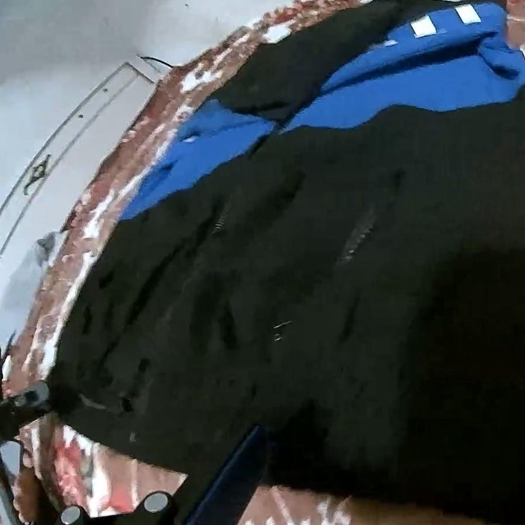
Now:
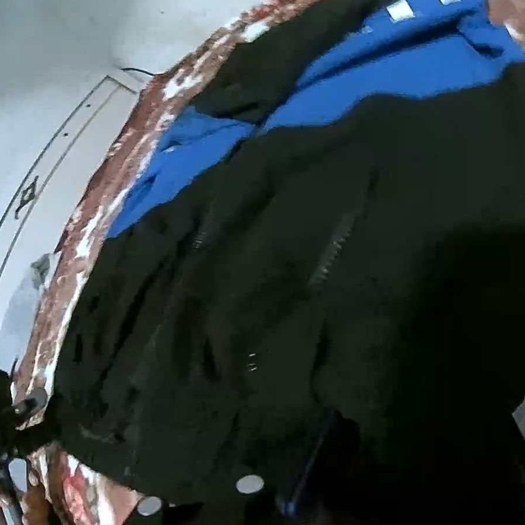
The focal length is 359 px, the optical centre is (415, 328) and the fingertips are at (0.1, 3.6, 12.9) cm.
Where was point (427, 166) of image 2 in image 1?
[445, 172]
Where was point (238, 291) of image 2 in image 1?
[260, 273]
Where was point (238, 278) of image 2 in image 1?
[260, 261]
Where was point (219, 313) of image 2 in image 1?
[241, 291]
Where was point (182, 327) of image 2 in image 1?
[201, 303]
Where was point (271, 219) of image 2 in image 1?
[297, 208]
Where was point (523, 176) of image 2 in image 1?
out of view
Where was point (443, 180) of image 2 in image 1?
[458, 185]
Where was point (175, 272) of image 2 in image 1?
[194, 254]
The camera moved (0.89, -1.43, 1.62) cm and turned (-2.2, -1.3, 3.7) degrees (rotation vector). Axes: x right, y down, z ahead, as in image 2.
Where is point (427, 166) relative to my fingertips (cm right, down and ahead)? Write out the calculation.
Same point in image 1: (445, 172)
Lens distortion: significant, but it mostly cancels in the depth
Without the rotation = (445, 172) rotated by (2.2, 1.3, -3.7) degrees = (443, 153)
Disparity in x = 443 - 427 = 16 px
Pixels from centre = 443 - 415 = 28 px
Depth = (focal length * move right - pixels from centre * move ahead) / disparity = (359 * 0.89 - 28 * 1.62) / 16 = (319.51 - 45.36) / 16 = 274.15 / 16 = 17.1 cm
Right of the camera: about 0.6 cm
Down from the camera: about -8.4 cm
From the fingertips = (right, down, depth) - fingertips = (0.6, -8.4, 17.1) - (0.1, 3.6, 12.9) = (0.5, -12.0, 4.2) cm
Would closing now pinch that exact spot? no
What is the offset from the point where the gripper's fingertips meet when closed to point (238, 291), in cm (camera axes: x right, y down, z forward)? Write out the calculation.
Same point in image 1: (260, 273)
Lens distortion: too large to triangulate
Estimated depth: about 15.8 cm
Right of the camera: about -8.6 cm
Down from the camera: about -1.8 cm
From the fingertips = (right, down, depth) - fingertips = (-8.6, -1.8, 15.8) - (0.1, 3.6, 12.9) = (-8.7, -5.4, 2.9) cm
Would closing now pinch that exact spot? no
